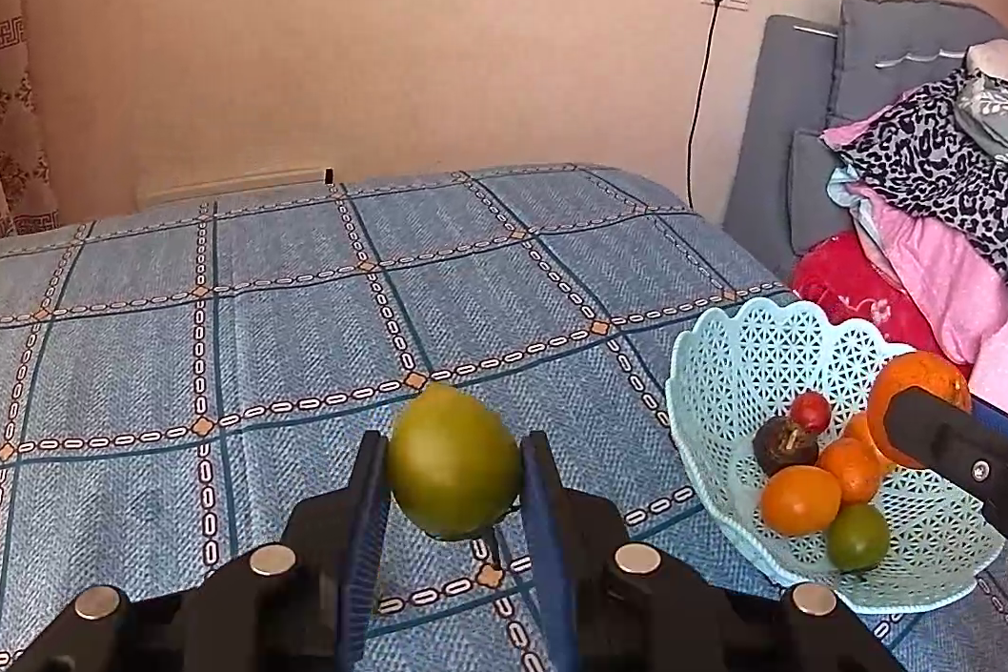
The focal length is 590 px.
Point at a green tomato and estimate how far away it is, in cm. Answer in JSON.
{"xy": [453, 459], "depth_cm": 11.0}
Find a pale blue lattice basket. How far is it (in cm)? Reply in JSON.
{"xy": [739, 369], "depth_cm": 32.2}
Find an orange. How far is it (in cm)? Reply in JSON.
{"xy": [802, 498], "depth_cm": 23.3}
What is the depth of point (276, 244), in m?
0.464
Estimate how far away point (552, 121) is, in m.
1.291
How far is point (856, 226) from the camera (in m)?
1.215
